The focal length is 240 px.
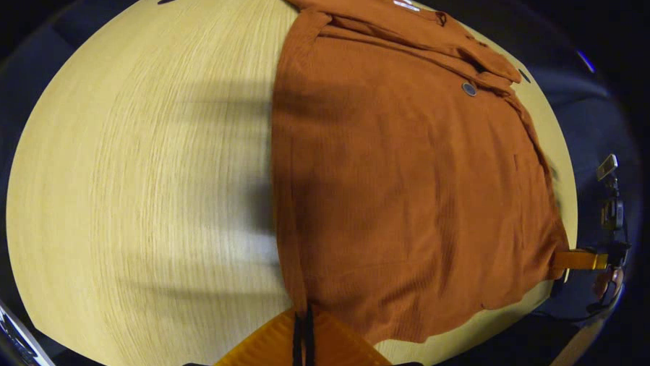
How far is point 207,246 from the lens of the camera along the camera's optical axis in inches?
5.36

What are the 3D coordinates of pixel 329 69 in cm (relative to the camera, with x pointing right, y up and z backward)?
(0.6, 11.2, -17.7)

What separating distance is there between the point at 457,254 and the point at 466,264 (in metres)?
0.02

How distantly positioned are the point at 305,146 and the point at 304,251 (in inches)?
3.23

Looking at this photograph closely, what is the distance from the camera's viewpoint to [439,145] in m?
0.19

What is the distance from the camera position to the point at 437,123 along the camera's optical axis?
0.20 meters

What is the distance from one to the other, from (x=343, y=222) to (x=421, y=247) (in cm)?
7.4

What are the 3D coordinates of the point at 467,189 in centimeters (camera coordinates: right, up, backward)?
(13.8, -0.2, -19.4)

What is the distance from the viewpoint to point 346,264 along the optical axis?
151 millimetres

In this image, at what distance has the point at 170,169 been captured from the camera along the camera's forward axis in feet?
0.44

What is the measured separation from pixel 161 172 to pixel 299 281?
13.0cm

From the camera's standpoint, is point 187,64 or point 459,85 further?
point 459,85

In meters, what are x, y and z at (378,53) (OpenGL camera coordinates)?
(0.055, 0.148, -0.192)

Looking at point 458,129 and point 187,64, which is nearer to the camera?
point 187,64

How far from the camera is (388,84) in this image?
0.19 m

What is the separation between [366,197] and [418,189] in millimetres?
50

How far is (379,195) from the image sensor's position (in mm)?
166

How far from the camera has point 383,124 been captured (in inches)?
7.10

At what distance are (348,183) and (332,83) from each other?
0.10 meters

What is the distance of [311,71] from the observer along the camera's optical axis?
17.3 cm
